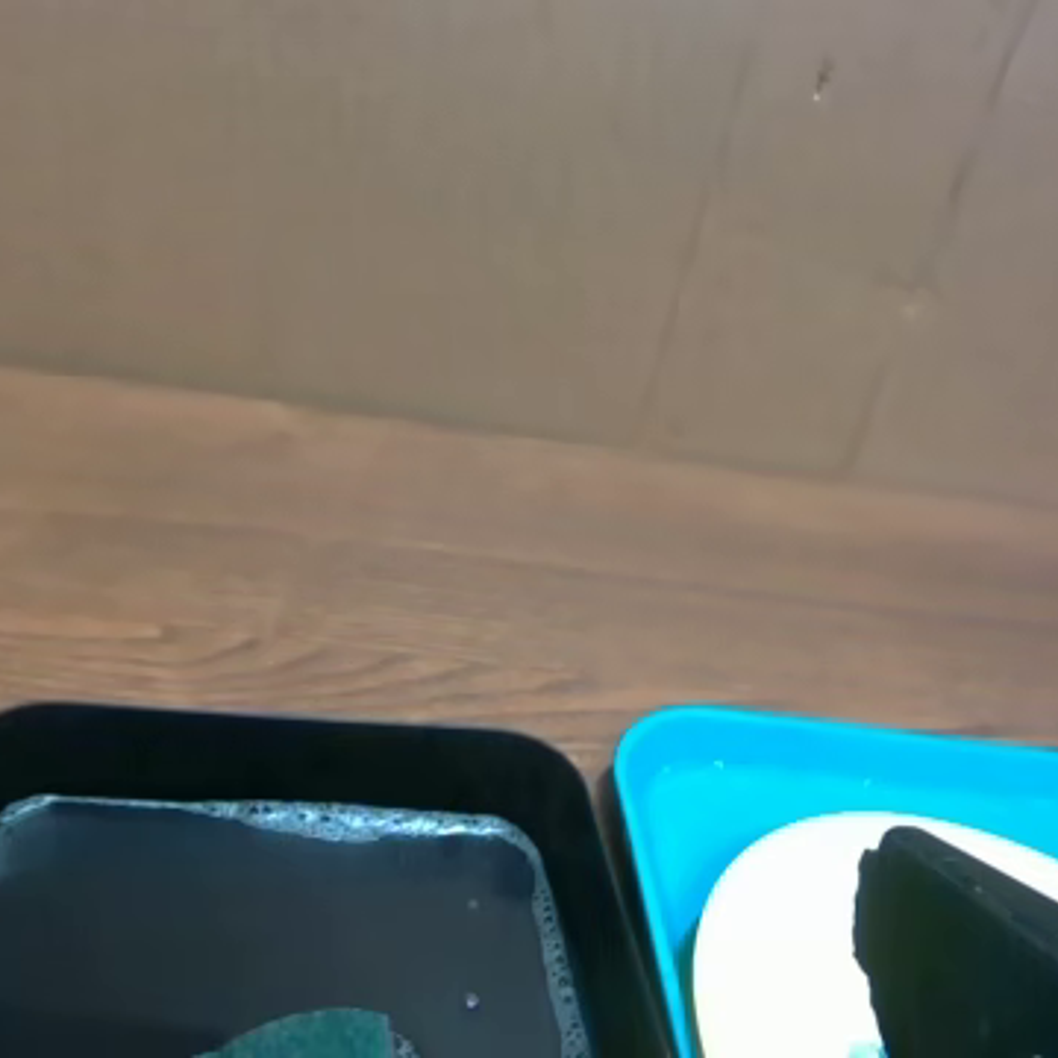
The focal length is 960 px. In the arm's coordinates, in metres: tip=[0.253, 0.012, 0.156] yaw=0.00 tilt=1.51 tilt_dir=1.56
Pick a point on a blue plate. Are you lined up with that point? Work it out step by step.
Blue plate: at (727, 774)
Going straight down, the gripper lands: below the image
Error right in the image ≈ 0.151 m
Error up in the image ≈ 0.204 m
Image right, in the arm's axes = (cos(yaw), sin(yaw)) = (cos(0.00), sin(0.00)) = (1.000, 0.000)
Image up, in the arm's axes = (-sin(yaw), cos(yaw)) = (0.000, 1.000)
Move = error right × image right + error up × image up = 0.151 × (1.000, 0.000) + 0.204 × (0.000, 1.000) = (0.151, 0.204) m
Target = tip + move = (0.253, 0.012) + (0.151, 0.204) = (0.404, 0.216) m
Length of the move = √(0.151² + 0.204²) = 0.254 m
Lined up (within 0.02 m)? 0.254 ≥ 0.02, so no
